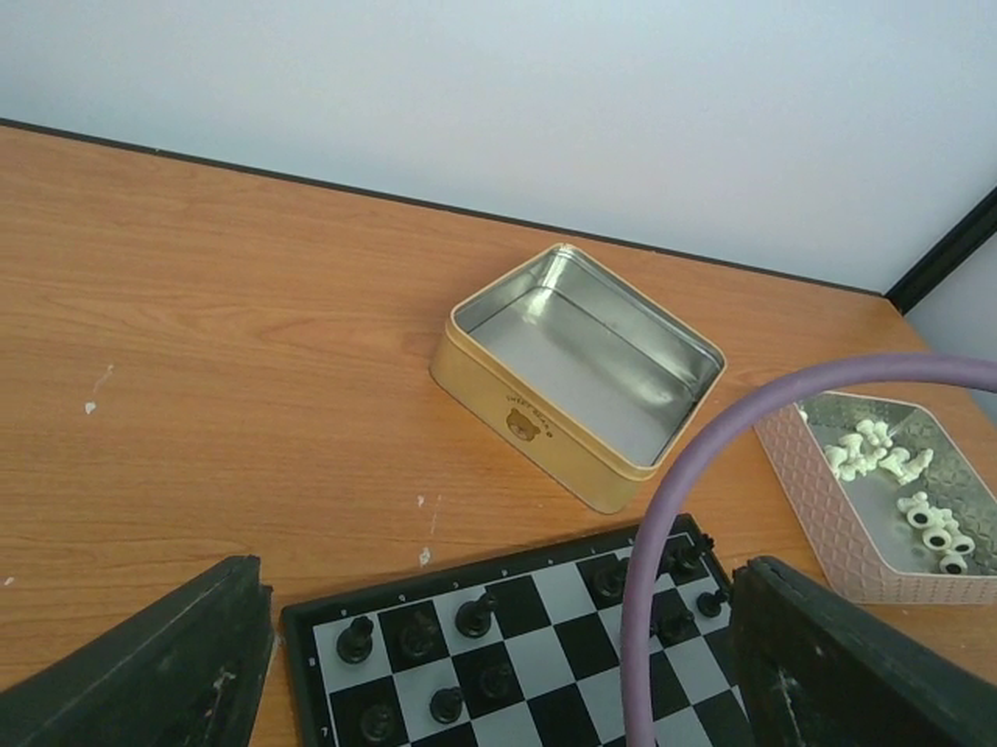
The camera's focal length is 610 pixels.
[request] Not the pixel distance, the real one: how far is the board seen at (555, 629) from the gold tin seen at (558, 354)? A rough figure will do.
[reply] 25 centimeters
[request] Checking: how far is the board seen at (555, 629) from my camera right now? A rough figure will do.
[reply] 34 centimeters
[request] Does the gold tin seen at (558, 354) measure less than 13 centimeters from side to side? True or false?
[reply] False
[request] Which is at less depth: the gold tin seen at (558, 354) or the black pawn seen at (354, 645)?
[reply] The black pawn
